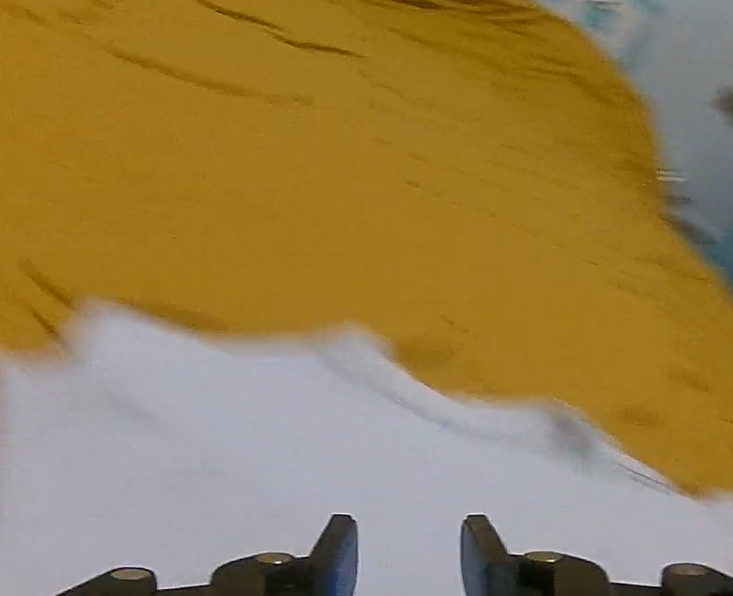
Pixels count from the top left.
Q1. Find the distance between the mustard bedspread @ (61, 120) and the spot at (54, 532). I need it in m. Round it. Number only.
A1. 0.31

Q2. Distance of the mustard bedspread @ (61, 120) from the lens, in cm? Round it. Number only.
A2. 40

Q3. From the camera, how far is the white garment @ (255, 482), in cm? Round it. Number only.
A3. 25

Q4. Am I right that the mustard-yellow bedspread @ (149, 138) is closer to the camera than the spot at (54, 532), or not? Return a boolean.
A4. False

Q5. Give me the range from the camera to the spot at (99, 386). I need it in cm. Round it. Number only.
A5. 24

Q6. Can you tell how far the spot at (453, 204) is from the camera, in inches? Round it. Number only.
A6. 26

